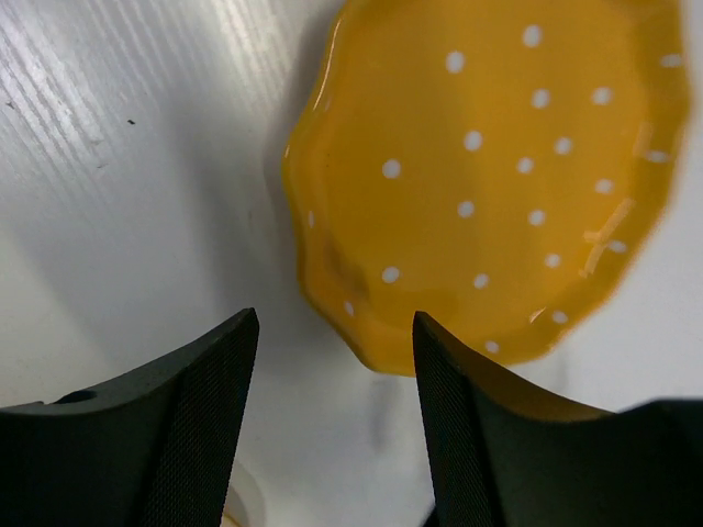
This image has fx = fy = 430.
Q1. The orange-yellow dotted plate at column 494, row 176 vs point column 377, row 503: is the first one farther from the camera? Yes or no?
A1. no

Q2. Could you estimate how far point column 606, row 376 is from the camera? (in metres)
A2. 0.314

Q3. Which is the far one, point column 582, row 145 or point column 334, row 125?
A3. point column 582, row 145

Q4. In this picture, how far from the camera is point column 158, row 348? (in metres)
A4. 0.187

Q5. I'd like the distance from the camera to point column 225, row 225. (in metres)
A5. 0.175

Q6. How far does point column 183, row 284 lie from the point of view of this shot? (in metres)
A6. 0.179

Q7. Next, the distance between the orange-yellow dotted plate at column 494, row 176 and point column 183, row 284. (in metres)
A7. 0.144

